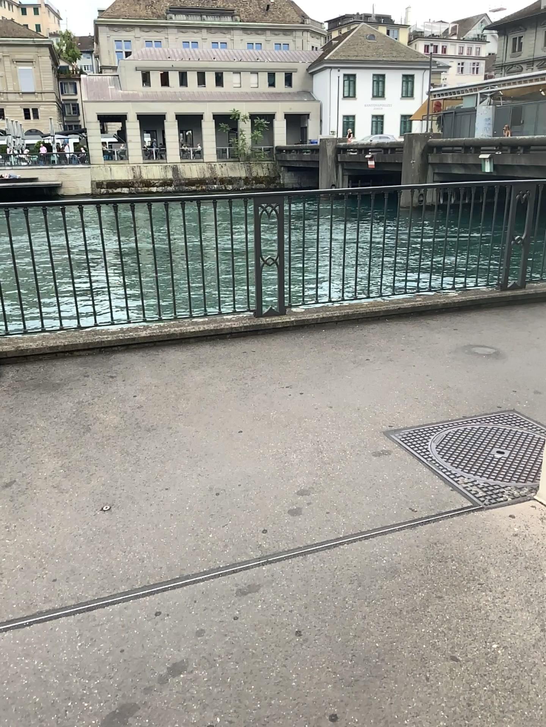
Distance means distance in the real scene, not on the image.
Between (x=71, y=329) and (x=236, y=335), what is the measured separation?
4.28ft

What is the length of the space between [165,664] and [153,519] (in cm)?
76

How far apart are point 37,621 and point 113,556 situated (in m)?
0.36

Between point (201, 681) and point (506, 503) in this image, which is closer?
point (201, 681)

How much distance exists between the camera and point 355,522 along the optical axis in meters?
2.42

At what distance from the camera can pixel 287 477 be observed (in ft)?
9.16

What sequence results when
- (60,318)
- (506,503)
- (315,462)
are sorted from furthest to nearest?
1. (60,318)
2. (315,462)
3. (506,503)

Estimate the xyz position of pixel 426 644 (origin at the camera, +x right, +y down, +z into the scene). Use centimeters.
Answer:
(47, 87, 182)

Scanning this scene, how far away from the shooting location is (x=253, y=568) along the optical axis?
2.18 metres

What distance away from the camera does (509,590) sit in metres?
2.03

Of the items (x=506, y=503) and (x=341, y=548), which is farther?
(x=506, y=503)

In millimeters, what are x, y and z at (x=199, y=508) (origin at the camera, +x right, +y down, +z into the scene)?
(-308, 648, 2564)

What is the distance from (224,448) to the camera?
3.08 metres

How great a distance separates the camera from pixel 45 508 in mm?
2594

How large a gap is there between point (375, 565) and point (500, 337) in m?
3.02

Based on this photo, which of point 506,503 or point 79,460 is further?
point 79,460

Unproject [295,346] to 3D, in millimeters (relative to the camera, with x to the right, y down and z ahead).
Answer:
(180, -68, 4547)

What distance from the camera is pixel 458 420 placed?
327cm

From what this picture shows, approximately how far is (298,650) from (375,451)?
1328mm

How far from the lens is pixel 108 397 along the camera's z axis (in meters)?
3.73

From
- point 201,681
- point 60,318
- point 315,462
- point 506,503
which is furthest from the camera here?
point 60,318

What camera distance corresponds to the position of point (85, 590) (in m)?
2.11

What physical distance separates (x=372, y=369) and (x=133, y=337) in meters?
1.92
